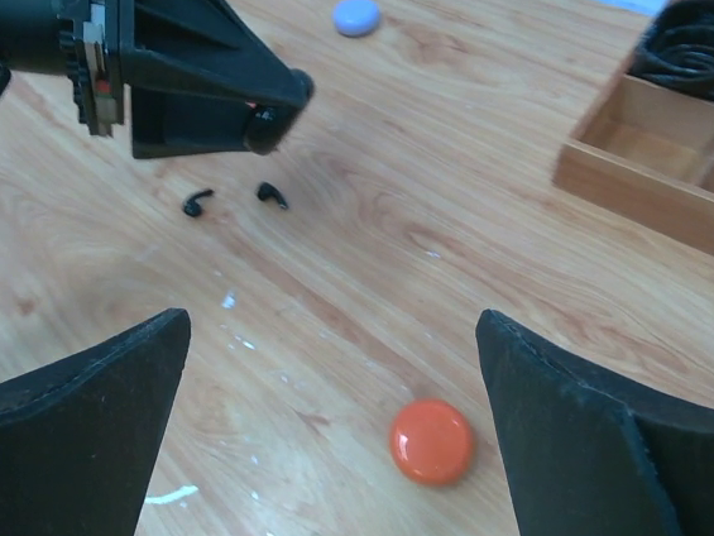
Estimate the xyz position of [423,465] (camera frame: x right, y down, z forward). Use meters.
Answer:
(0.038, 0.113, 0.281)

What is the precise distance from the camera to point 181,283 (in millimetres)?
390

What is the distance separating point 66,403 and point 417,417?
0.772ft

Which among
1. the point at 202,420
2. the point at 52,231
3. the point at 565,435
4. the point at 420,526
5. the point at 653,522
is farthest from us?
the point at 52,231

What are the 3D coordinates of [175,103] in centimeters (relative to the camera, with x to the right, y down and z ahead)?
(-9.8, -8.8, 26.0)

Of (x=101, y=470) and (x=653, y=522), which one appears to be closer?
(x=653, y=522)

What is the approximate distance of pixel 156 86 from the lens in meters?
0.20

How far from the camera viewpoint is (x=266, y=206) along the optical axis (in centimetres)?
42.0

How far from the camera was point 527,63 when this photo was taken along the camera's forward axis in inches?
18.48

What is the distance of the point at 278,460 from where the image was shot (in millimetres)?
313

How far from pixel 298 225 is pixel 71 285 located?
195 millimetres

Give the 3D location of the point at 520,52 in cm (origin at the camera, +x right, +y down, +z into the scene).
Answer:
(16.1, -21.2, 47.9)

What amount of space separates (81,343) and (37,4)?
0.26 m

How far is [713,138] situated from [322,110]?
32.5 centimetres

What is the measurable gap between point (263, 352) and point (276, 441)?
0.06m

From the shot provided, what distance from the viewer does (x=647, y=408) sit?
0.257 feet

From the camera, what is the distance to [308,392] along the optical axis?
333 millimetres

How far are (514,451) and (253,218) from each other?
0.33 m

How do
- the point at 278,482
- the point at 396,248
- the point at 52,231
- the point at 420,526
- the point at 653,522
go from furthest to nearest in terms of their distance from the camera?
the point at 52,231 → the point at 396,248 → the point at 278,482 → the point at 420,526 → the point at 653,522

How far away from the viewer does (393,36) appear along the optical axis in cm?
51.7

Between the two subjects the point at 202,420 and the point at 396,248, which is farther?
the point at 396,248

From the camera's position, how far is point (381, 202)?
0.41 meters

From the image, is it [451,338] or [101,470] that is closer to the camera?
[101,470]
